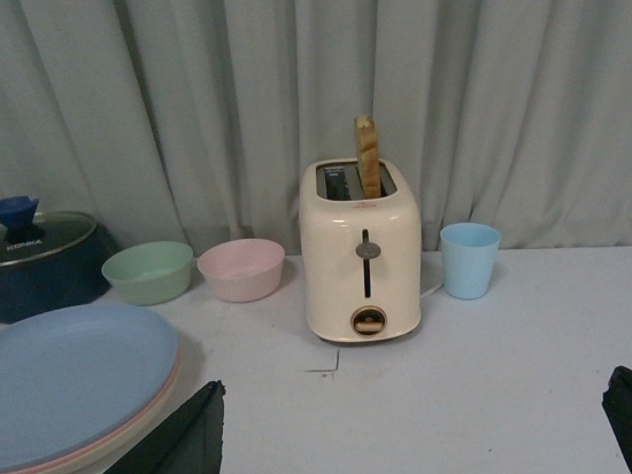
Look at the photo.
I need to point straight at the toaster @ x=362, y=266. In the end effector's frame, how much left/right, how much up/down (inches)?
0.2 to the left / 5.9 down
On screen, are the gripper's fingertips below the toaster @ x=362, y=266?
yes
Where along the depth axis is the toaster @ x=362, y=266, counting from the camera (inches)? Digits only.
18.3
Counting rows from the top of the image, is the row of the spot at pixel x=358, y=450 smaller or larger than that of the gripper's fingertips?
larger
